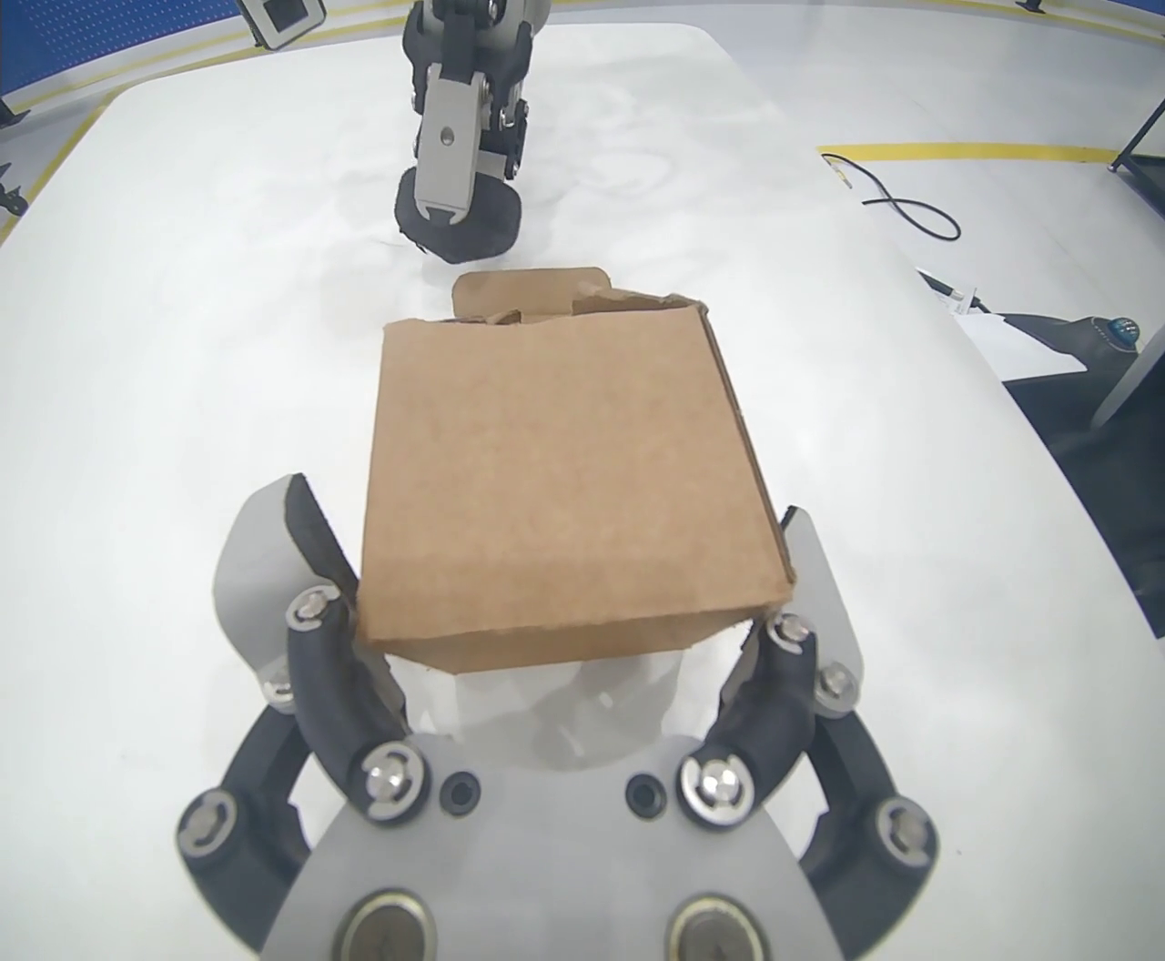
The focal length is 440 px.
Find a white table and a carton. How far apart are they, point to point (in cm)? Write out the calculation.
White table: at (182, 384), depth ≈ 20.5 cm
Carton: at (553, 457), depth ≈ 9.1 cm
Gap in the image plane ≈ 18.8 cm
Depth gap = 20.5 − 9.1 = 11.4 cm
Total distance = √(gap in the image plane² + depth gap²) = √(18.8² + 11.4²) = 22.0 cm
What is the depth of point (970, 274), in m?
1.074
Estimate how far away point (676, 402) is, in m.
0.098
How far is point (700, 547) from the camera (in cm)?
8.2
